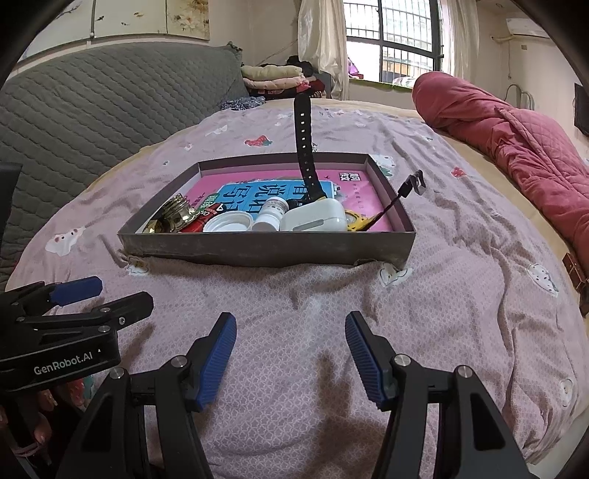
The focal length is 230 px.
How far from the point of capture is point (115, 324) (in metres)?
0.098

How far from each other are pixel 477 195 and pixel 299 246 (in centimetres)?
35.8

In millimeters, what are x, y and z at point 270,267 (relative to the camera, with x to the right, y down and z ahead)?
(-20, 8, 200)

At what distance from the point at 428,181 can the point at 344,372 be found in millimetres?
344

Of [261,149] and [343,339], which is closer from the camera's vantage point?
[343,339]

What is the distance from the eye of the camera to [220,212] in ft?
0.829

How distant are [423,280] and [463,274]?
50 mm

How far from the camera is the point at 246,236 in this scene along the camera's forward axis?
17.8 cm

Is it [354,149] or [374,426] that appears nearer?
[374,426]

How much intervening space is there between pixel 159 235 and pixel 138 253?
5.4 cm

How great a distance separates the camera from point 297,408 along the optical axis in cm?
11.0

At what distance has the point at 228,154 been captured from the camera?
1.523 ft

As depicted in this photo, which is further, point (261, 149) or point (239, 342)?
point (261, 149)

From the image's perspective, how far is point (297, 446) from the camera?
9.0cm

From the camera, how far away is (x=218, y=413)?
108 mm

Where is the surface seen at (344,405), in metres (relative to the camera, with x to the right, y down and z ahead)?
(0.031, 0.086, 0.110)

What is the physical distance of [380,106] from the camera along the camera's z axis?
1226mm

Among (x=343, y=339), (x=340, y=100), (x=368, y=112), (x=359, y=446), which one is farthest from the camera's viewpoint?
(x=340, y=100)

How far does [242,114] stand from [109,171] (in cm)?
61.5

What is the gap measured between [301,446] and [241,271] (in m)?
0.152

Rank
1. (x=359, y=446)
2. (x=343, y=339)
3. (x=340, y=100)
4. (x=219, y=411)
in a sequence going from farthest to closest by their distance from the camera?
(x=340, y=100) > (x=343, y=339) > (x=219, y=411) > (x=359, y=446)

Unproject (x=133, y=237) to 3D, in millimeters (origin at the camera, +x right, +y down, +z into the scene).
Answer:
(-169, -21, 196)

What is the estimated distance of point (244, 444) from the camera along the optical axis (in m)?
0.093
